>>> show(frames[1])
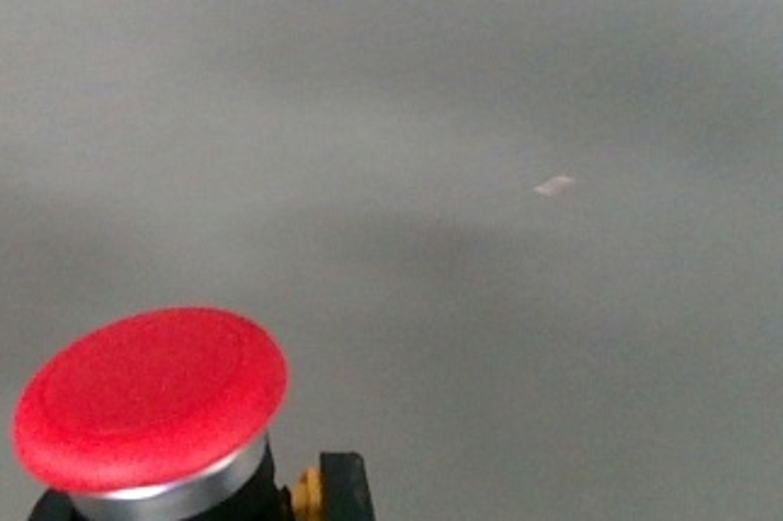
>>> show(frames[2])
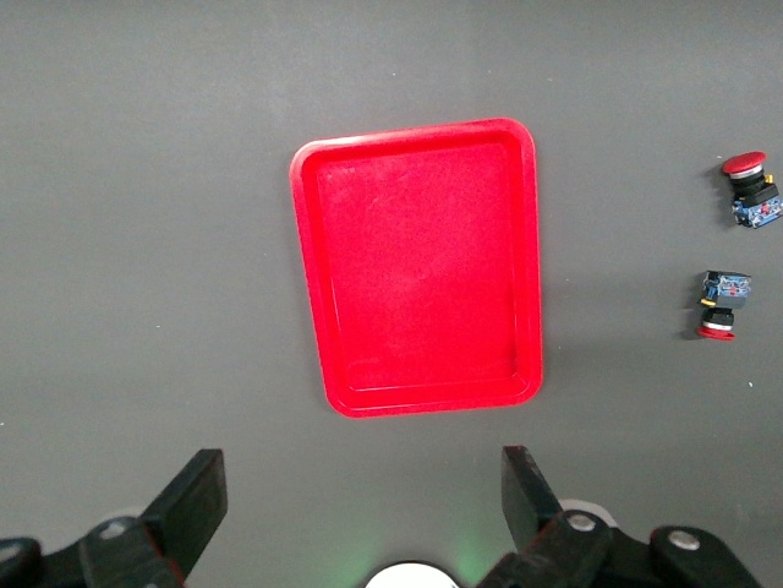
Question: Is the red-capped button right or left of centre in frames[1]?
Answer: left

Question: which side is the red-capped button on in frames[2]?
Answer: right

